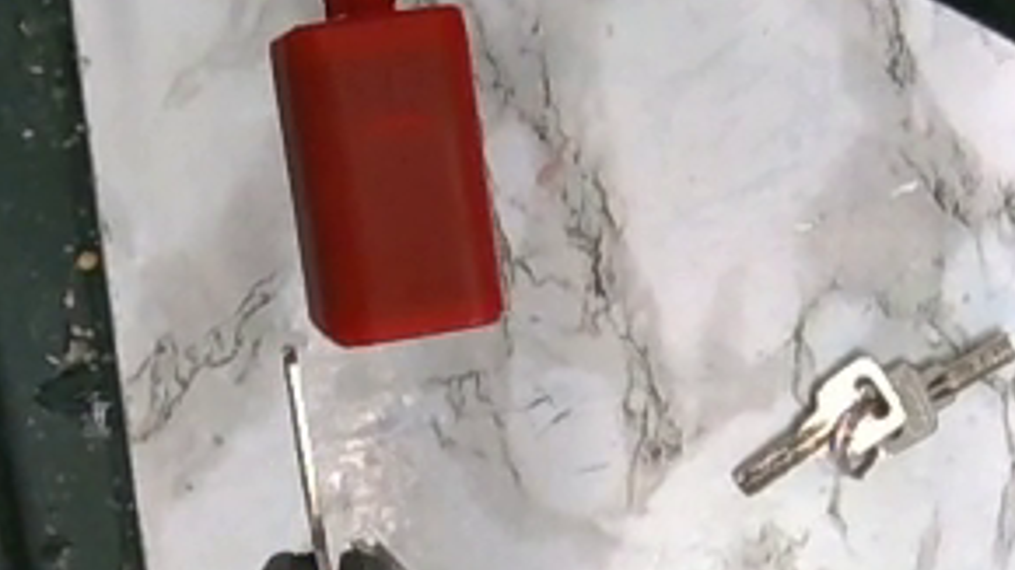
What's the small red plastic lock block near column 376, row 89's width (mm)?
about 18 mm

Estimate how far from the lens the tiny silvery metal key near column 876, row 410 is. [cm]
about 31.4 cm

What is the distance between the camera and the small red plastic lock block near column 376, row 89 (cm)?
about 12.5 cm

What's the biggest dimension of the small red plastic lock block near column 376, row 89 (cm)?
about 3.0 cm

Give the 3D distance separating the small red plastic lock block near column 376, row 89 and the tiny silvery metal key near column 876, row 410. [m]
about 0.222 m

